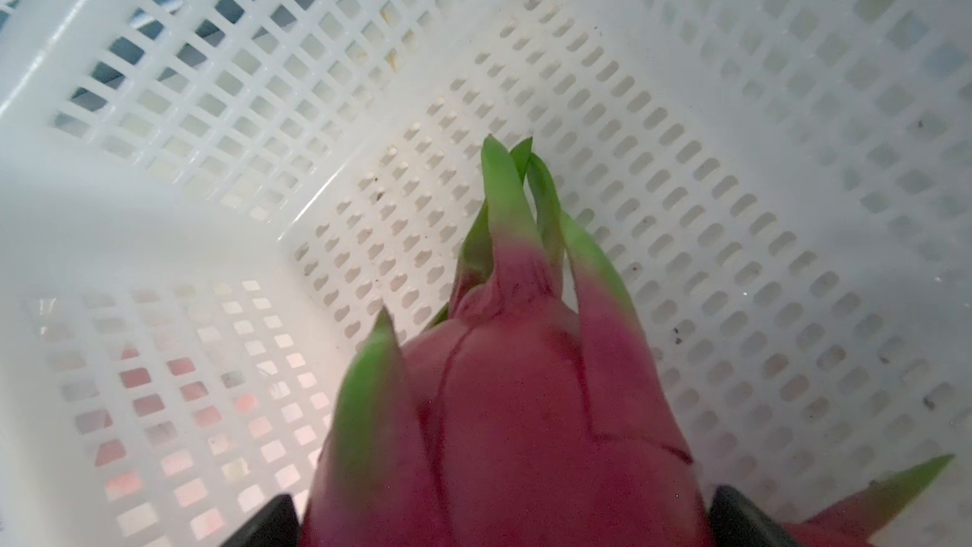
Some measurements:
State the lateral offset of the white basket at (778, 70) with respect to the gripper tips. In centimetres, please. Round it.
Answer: right 10
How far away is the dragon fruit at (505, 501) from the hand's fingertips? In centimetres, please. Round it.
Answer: 3
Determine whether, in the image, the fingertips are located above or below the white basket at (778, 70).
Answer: below
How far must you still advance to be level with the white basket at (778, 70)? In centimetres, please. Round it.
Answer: 9
